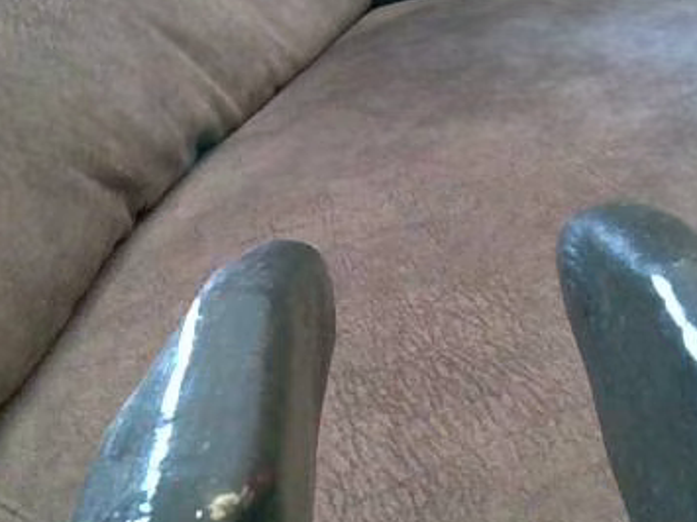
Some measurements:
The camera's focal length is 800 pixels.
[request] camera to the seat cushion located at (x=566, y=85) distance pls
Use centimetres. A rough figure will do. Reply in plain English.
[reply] Around 33 centimeters.
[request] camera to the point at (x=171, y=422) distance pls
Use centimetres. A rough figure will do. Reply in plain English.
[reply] Around 6 centimeters.
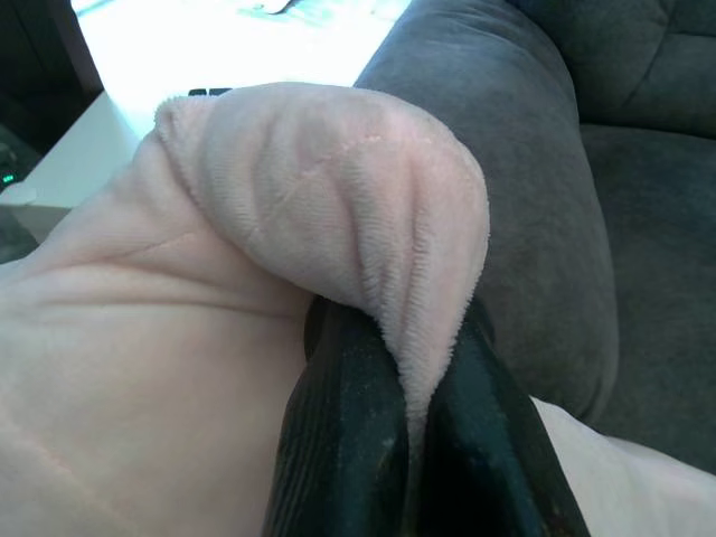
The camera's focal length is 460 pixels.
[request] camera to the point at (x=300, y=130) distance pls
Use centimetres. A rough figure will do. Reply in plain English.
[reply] Around 8 centimeters.
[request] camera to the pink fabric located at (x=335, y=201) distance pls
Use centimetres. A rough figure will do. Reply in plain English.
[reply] Around 7 centimeters.
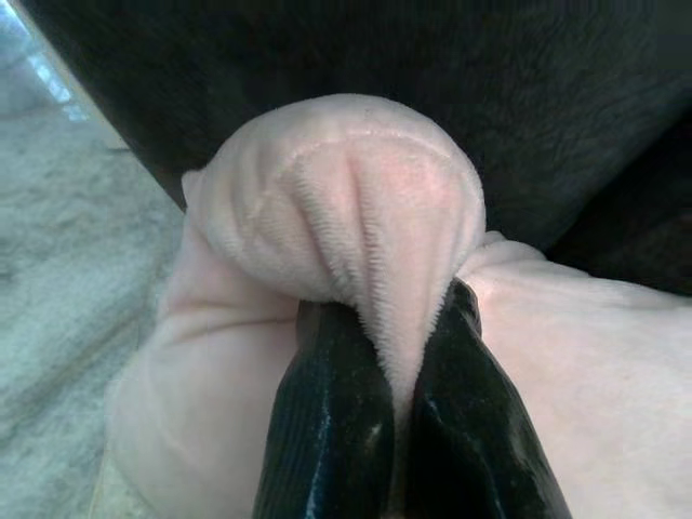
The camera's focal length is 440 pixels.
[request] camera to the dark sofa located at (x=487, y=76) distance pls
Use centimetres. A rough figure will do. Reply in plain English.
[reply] Around 11 centimeters.
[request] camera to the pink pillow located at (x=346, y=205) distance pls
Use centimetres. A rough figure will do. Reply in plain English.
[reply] Around 6 centimeters.
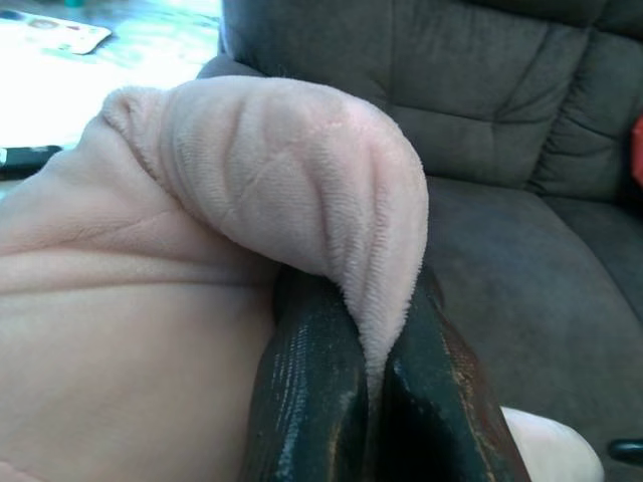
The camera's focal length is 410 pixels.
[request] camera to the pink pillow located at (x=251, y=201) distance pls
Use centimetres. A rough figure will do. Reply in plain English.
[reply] Around 7 centimeters.
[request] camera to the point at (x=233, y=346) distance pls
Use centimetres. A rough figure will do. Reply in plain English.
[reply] Around 9 centimeters.
